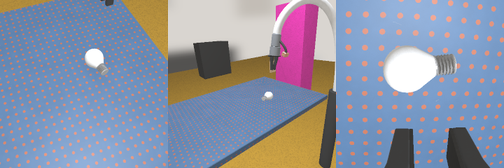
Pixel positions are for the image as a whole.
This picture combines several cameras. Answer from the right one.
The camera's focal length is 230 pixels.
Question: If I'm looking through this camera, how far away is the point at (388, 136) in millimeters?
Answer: ~341mm.

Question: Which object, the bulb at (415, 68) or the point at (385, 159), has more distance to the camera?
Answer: The point at (385, 159).

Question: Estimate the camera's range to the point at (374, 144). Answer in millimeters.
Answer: ~342mm.

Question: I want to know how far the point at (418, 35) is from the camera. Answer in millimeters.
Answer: ~291mm.

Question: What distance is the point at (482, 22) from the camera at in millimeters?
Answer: ~300mm.

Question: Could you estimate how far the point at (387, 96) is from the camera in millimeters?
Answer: ~315mm.

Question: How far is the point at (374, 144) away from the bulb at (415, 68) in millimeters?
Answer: ~159mm.

